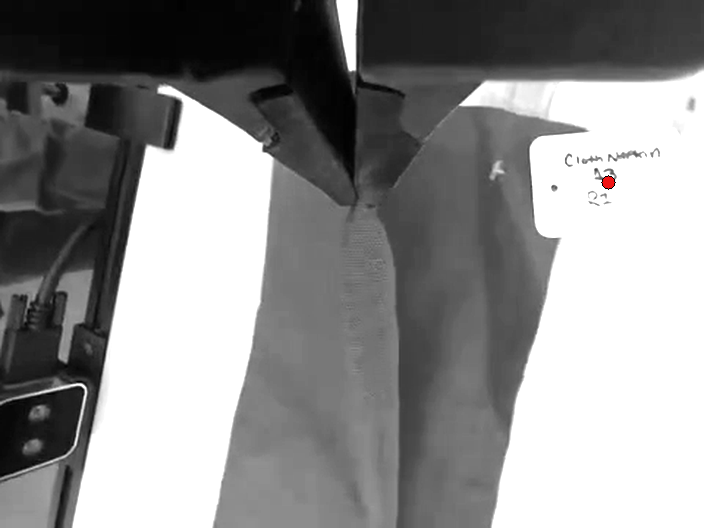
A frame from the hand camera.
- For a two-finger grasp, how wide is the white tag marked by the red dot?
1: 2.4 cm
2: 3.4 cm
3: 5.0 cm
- 3
